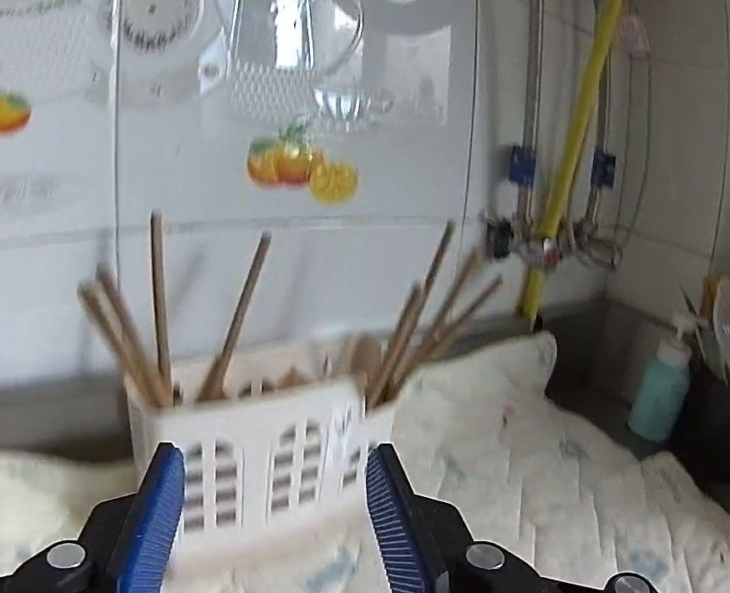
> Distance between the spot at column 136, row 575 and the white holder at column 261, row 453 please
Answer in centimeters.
about 24.4 centimeters
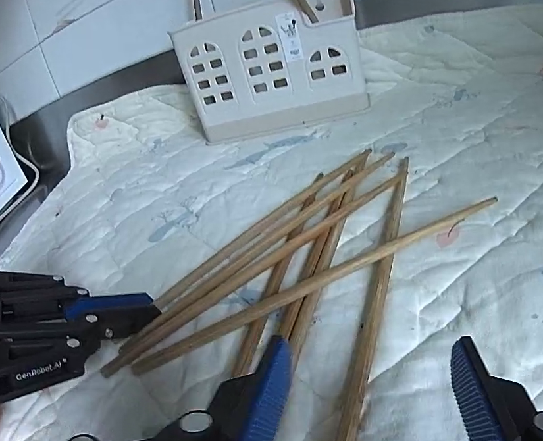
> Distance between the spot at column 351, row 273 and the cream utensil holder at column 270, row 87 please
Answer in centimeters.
about 25.4 centimeters
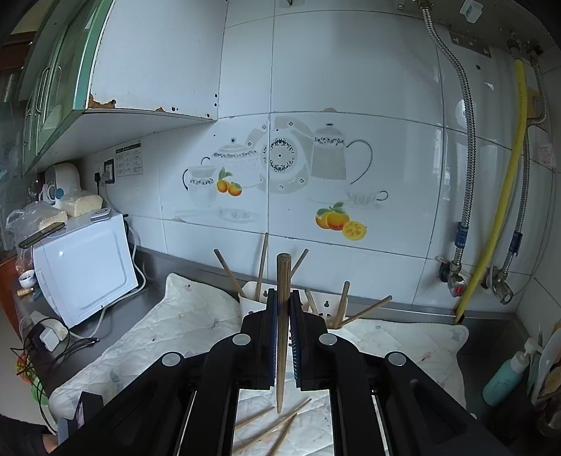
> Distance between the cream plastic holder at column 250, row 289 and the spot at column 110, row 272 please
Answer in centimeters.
about 43.5 centimeters
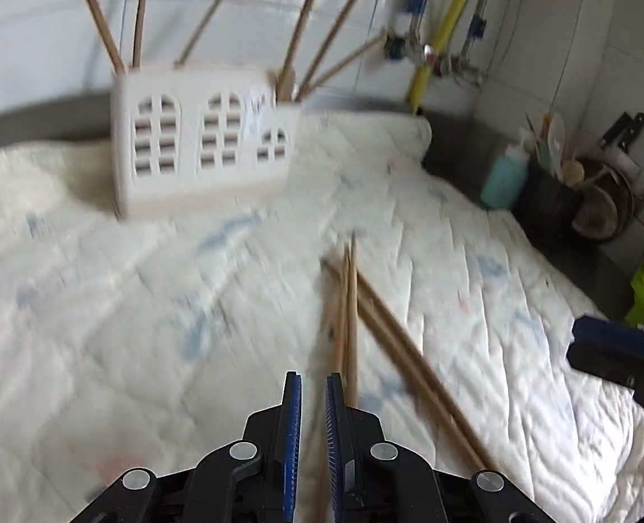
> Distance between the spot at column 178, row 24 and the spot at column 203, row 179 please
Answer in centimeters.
about 19.6 centimeters
